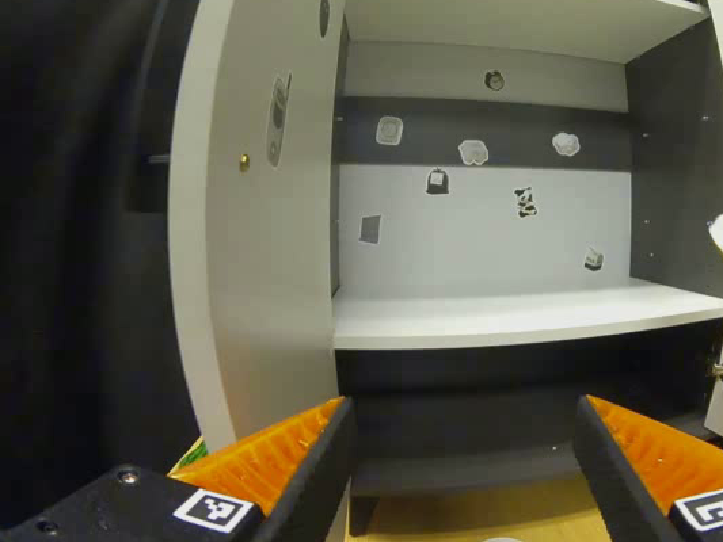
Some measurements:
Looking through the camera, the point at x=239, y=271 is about 165 mm away.
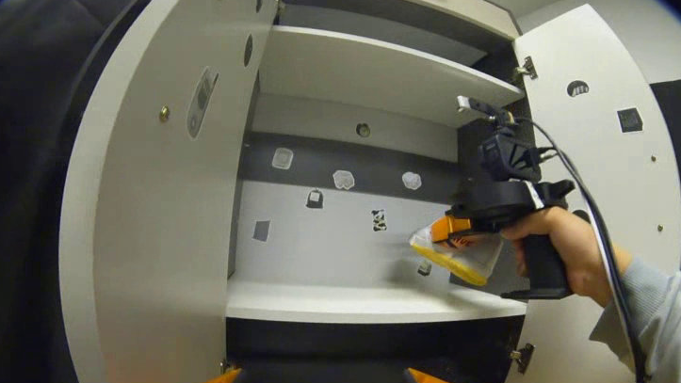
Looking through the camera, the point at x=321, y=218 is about 597 mm away.
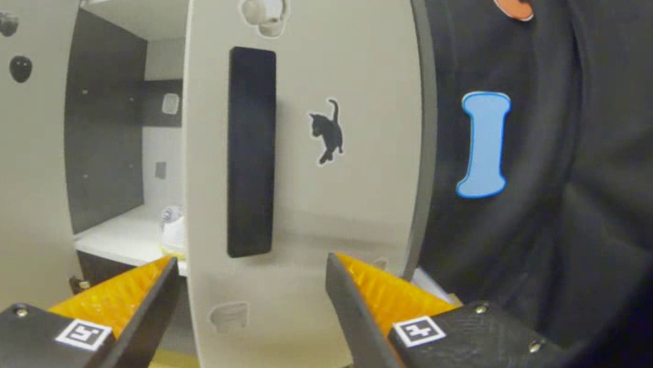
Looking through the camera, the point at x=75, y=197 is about 344 mm away.
